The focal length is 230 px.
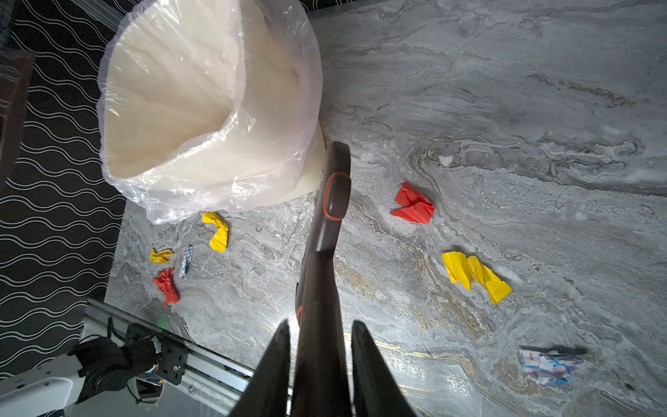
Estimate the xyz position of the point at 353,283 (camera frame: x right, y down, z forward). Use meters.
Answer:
(0.055, 0.130, 0.404)

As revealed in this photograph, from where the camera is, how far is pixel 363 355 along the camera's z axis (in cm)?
6.9

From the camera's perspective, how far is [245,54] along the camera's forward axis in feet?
0.691

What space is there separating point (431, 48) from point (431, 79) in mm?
58

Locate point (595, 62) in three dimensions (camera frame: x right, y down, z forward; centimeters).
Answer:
(38.7, -18.6, 33.0)

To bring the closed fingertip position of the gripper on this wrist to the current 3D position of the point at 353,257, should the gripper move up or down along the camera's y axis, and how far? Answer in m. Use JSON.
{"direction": "down", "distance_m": 0.039}

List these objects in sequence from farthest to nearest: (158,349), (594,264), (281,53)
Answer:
1. (158,349)
2. (594,264)
3. (281,53)

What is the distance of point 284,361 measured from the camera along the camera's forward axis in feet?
0.225

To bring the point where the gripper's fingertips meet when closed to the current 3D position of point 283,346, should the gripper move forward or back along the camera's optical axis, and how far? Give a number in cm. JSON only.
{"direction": "back", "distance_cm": 2.1}

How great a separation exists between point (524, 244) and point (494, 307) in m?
0.091

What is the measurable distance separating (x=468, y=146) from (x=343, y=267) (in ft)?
0.910

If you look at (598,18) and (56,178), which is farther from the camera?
(56,178)

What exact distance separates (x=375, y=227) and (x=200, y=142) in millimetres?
295

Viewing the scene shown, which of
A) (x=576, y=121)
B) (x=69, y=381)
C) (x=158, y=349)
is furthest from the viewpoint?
(x=158, y=349)

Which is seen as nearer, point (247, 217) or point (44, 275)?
point (247, 217)

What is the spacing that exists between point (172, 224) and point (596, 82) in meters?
0.829

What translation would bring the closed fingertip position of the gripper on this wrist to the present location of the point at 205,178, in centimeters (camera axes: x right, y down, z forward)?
(-12.1, -7.5, 15.3)

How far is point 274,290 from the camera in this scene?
458 millimetres

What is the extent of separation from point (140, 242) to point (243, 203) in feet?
1.731

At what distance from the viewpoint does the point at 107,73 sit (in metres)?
0.292

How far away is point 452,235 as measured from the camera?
36.0 centimetres

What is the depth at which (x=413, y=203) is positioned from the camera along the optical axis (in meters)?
0.382

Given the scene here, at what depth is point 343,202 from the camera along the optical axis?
123mm

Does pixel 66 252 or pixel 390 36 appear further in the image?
pixel 66 252

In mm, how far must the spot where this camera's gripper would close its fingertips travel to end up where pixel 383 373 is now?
38

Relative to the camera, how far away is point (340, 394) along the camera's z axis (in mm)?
64

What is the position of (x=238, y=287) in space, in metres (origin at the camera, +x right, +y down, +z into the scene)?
(-0.173, 0.164, 0.489)
